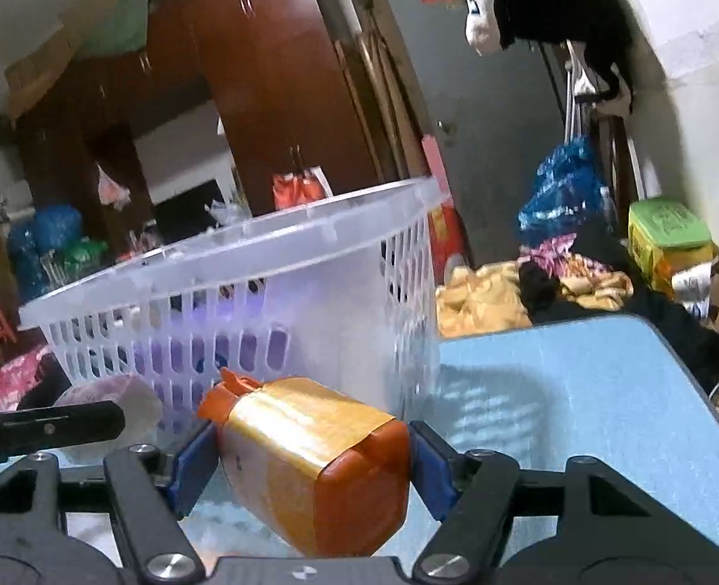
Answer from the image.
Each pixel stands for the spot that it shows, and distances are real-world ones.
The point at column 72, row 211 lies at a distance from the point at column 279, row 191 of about 1.61 m.
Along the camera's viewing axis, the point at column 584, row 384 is 0.25 m out.
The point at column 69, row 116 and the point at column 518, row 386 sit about 3.58 m from each other.
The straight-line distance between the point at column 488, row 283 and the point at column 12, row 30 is 4.22 m.
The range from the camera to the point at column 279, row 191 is 2.52 m.
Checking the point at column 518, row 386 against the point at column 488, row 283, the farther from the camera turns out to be the point at column 488, row 283.
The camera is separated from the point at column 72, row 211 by 2.83 m.
